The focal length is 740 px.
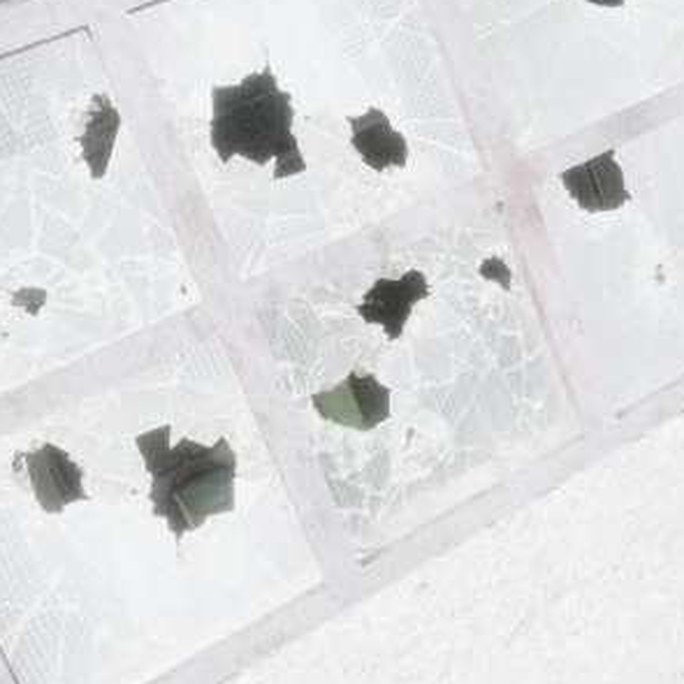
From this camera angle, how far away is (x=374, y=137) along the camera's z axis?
903 inches

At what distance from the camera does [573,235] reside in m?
11.4

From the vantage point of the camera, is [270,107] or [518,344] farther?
[270,107]

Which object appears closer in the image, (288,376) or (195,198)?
(195,198)

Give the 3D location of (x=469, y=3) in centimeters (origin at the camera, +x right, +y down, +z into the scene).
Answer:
(348, -979, 2206)

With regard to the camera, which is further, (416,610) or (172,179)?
(416,610)

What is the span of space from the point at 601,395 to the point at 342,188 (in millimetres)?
13806

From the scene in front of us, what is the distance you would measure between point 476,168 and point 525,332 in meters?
10.3

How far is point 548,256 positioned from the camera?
3.24m

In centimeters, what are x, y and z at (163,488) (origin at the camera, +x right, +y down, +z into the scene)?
(-229, 183, 914)

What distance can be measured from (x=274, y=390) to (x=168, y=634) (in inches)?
266

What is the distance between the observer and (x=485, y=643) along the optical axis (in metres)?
3.16

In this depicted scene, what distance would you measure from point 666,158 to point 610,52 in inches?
622

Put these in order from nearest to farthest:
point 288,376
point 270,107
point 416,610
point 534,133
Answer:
point 416,610
point 288,376
point 534,133
point 270,107

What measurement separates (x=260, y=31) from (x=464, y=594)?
1219 centimetres

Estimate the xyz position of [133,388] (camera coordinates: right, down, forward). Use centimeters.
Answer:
(-261, 57, 886)

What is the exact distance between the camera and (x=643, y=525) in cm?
346

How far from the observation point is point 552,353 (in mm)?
3328

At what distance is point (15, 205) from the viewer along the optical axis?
1863cm

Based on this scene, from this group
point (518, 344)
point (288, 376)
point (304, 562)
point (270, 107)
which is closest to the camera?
point (304, 562)

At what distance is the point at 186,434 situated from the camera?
30.1ft

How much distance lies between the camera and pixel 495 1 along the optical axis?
953 inches

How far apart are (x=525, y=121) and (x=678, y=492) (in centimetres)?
966
